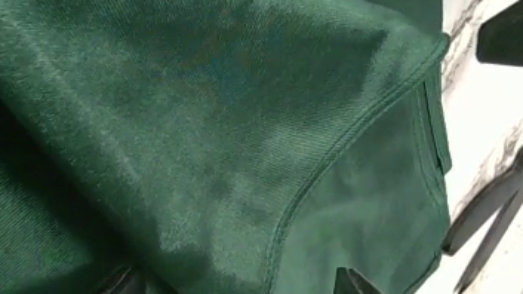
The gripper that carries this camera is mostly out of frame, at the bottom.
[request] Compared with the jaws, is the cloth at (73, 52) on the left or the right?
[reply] left
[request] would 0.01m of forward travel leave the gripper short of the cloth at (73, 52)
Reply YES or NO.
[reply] YES
